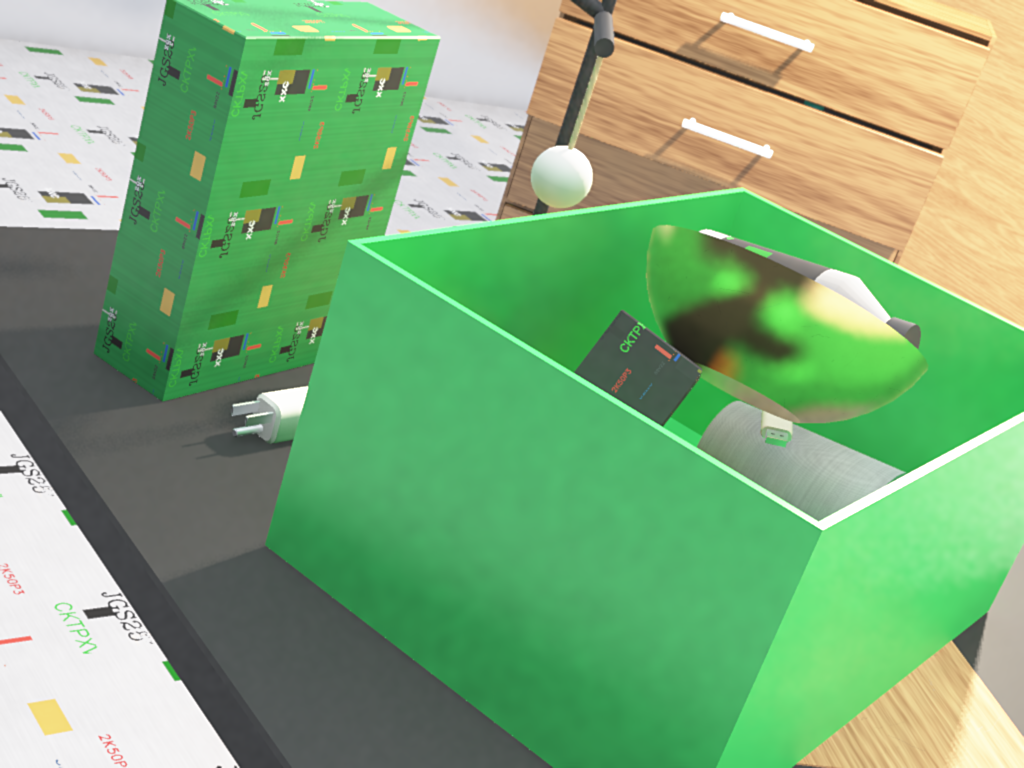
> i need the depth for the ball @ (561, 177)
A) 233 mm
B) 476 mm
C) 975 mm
C
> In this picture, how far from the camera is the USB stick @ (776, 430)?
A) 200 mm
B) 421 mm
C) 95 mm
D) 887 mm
D
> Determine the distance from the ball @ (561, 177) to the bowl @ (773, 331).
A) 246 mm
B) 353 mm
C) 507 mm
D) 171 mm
A
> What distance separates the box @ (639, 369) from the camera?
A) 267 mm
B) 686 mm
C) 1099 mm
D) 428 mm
B
